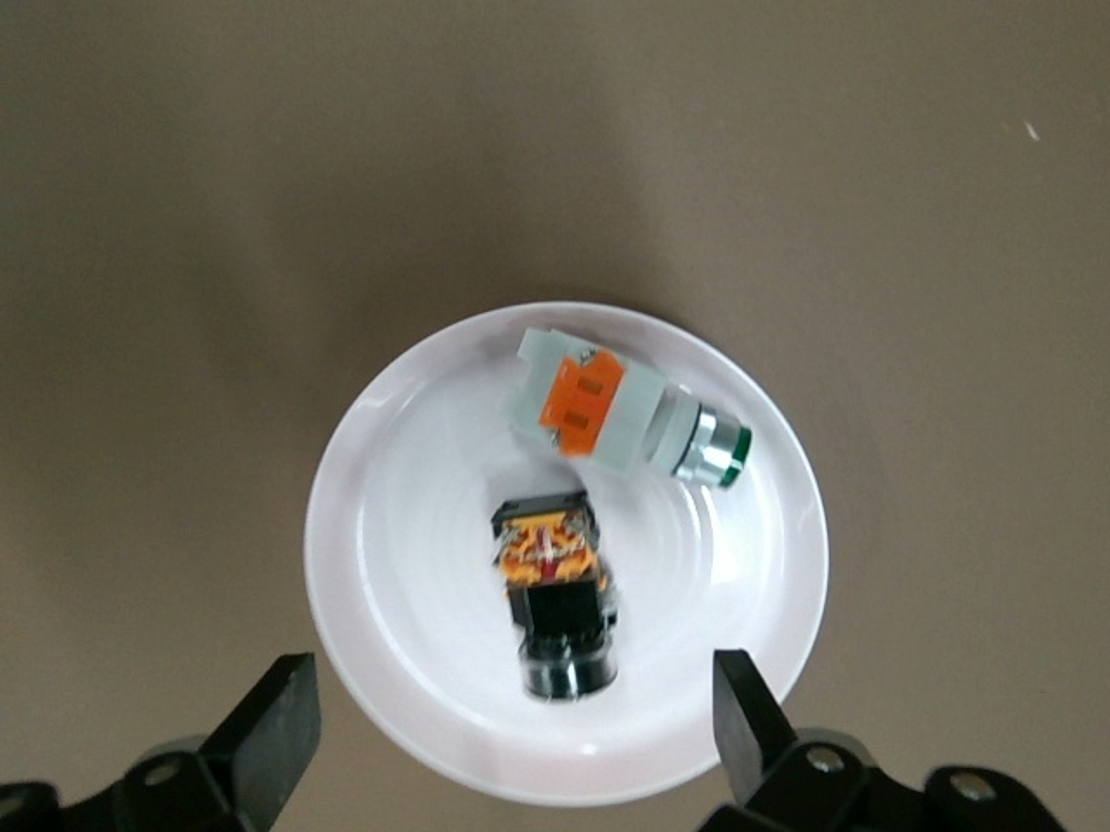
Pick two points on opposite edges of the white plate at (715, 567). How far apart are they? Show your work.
Real span ≈ 18.5 cm
Opposite edges: (380, 727), (748, 377)
Apparent span = √((748 − 380)² + (727 − 377)²) = 508 px
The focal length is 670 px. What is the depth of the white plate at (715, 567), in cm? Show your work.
Distance from the camera = focal length × real span ÷ apparent span = 670 × 18.5 ÷ 508 = 24.4 cm
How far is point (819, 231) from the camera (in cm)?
23.1
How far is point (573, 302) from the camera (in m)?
0.222
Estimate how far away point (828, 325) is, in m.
0.235
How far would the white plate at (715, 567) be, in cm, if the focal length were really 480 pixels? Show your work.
Distance from the camera = focal length × real span ÷ apparent span = 480 × 18.5 ÷ 508 = 17.5 cm
